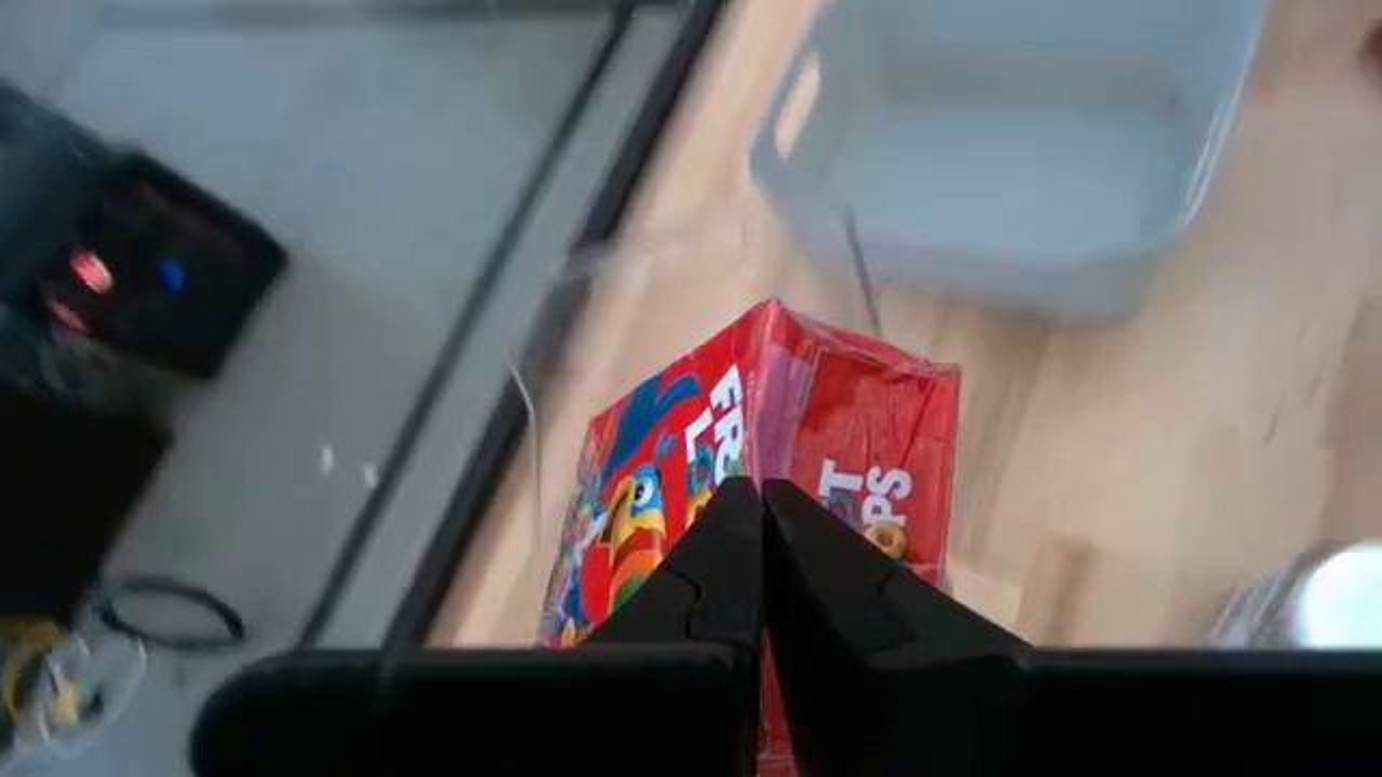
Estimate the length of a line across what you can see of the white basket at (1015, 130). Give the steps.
True span ≈ 19.7 cm
Edges: (752, 158), (1216, 158)
Span in the image = 1216 - 752 = 464 px
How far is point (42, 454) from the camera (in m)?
1.772
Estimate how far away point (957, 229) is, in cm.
37.6
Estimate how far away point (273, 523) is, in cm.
173.7
